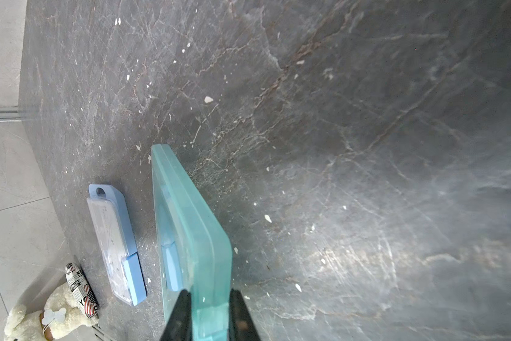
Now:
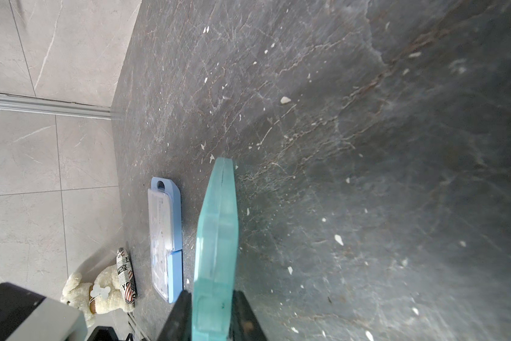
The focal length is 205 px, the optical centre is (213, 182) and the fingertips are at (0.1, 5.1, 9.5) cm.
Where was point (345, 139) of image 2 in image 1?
[261, 134]
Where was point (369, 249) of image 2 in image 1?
[290, 222]
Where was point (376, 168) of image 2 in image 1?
[286, 157]
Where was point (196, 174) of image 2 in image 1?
[136, 176]
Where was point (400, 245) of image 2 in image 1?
[309, 215]
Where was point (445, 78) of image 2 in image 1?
[321, 82]
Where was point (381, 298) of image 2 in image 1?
[301, 257]
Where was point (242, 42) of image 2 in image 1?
[158, 39]
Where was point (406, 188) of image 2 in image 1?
[307, 171]
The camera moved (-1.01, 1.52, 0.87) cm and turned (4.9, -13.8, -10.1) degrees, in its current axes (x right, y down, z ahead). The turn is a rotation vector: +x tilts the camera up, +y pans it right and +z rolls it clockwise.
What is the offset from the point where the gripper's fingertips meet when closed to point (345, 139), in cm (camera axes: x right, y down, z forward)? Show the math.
In image 1: (261, 134)
Lens distortion: small
Corrected for the turn = (261, 134) rotated by (-4.9, 13.8, 10.1) degrees = (323, 163)
Shift in y = 163 − 139 = 24 px
Pixels from centre = 163 − 182 = -19 px
Depth = (focal length × move down − pixels from centre × move ahead) / shift = (205 × 1.52 − (-19) × 0.87) / 24 = (311.6 − (-16.53)) / 24 = 328.13 / 24 = 13.7 cm
Right of the camera ≈ 8.8 cm
Down from the camera ≈ -2.7 cm
Offset = (right, down, depth) − fingertips = (8.8, -2.7, 13.7) − (0.1, 5.1, 9.5) = (8.7, -7.8, 4.2) cm
Between the fingers? no
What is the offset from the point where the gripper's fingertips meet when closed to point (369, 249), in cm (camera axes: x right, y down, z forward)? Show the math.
In image 1: (290, 222)
Lens distortion: small
Corrected for the turn = (290, 222) rotated by (-4.9, 13.8, 10.1) degrees = (344, 267)
Shift in x = 344 − 369 = -25 px
Pixels from centre = 344 − 213 = 131 px
Depth = (focal length × move right − pixels from centre × move ahead) / shift = (205 × (-1.01) − 131 × 0.87) / (-25) = (-207.05 − 113.97) / (-25) = -321.02 / (-25) = 12.8 cm
Right of the camera ≈ 9.8 cm
Down from the camera ≈ 3.9 cm
Offset = (right, down, depth) − fingertips = (9.8, 3.9, 12.8) − (0.1, 5.1, 9.5) = (9.7, -1.2, 3.3) cm
Between the fingers? no
